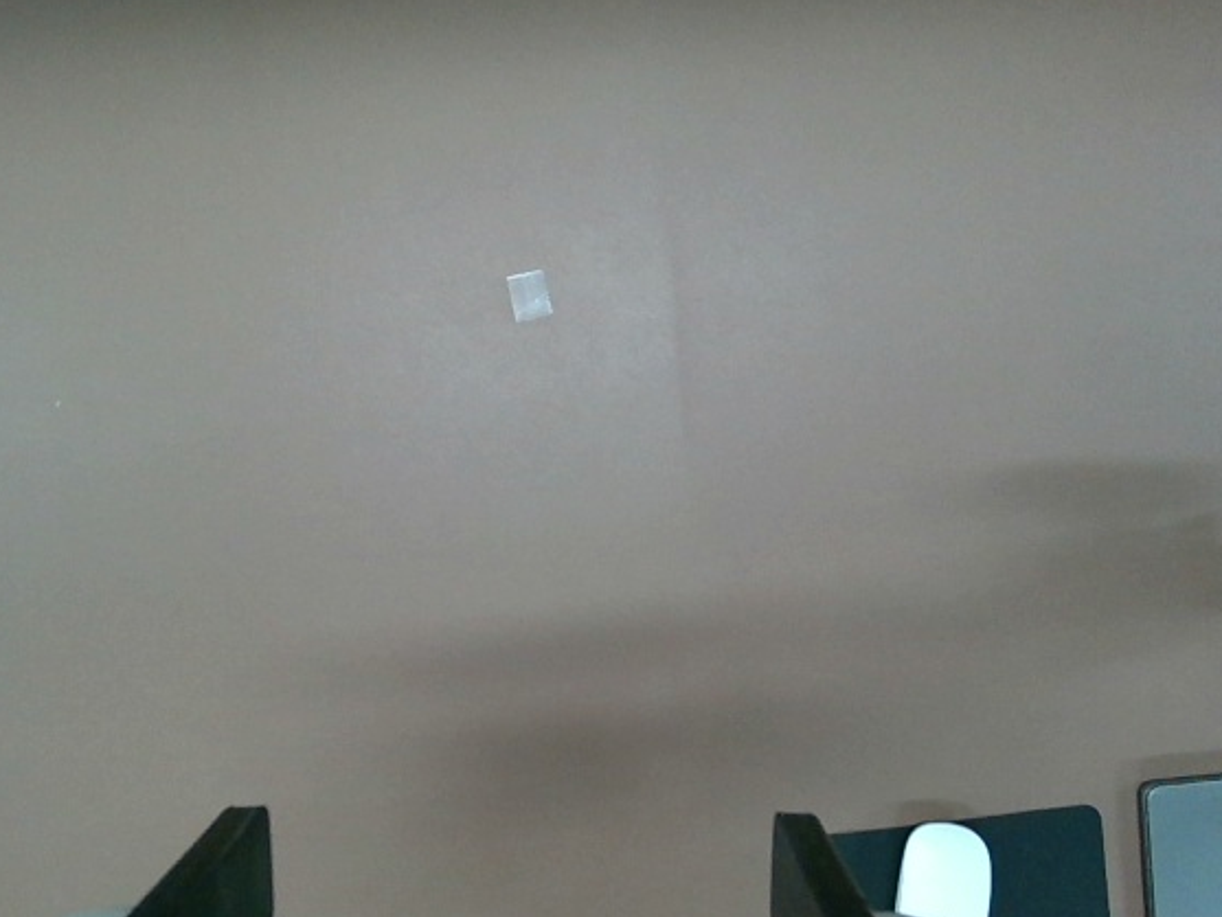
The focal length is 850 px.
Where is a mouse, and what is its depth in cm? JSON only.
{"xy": [948, 874], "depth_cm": 55.6}
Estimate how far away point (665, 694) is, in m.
0.572
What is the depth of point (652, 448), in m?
0.557
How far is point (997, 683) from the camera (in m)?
0.565
